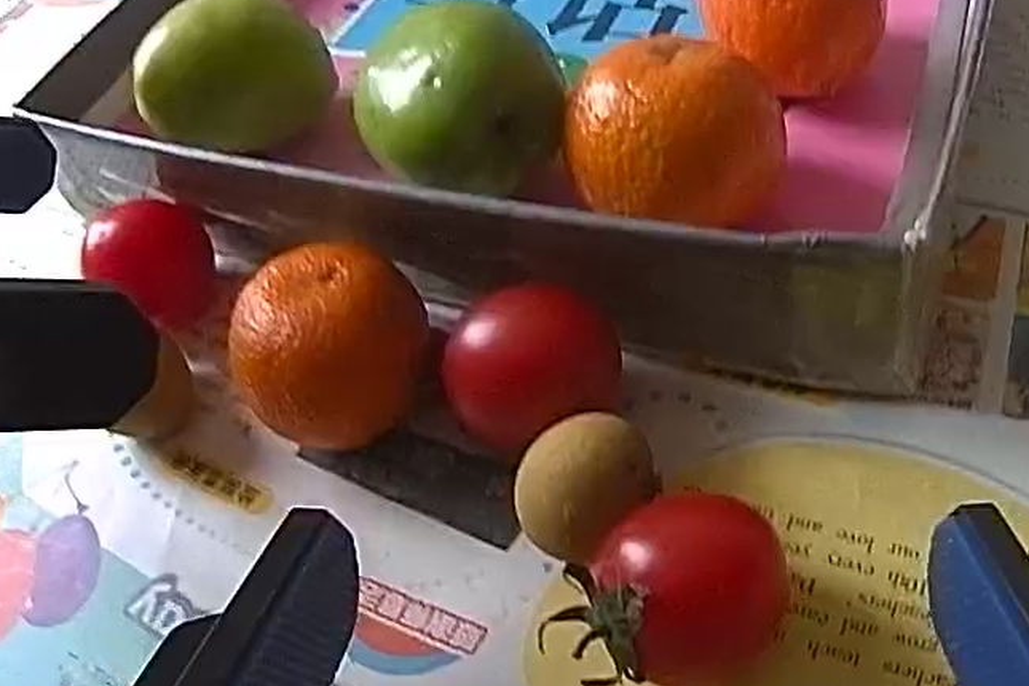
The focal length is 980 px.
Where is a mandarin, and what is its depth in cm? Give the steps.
Location: (327, 331)
Opposite edges: (327, 243), (327, 449)
Span in pixels = 449 - 243 = 206 px
Actual span ≈ 3.8 cm
Distance from the camera = focal length * actual span / span in pixels = 980 * 3.8 / 206 = 18.1 cm
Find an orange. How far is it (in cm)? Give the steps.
Location: (674, 130)
Opposite edges: (567, 116), (784, 141)
Span in pixels = sqrt((784 - 567)^2 + (141 - 116)^2) = 218 px
Actual span ≈ 4.0 cm
Distance from the camera = focal length * actual span / span in pixels = 980 * 4.0 / 218 = 18.0 cm
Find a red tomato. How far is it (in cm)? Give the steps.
Location: (532, 359)
Opposite edges: (447, 399), (609, 324)
Span in pixels = sqrt((609 - 447)^2 + (399 - 324)^2) = 179 px
Actual span ≈ 3.1 cm
Distance from the camera = focal length * actual span / span in pixels = 980 * 3.1 / 179 = 17.0 cm
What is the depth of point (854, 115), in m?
0.22
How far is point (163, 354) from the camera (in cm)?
18.2
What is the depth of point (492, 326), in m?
0.17
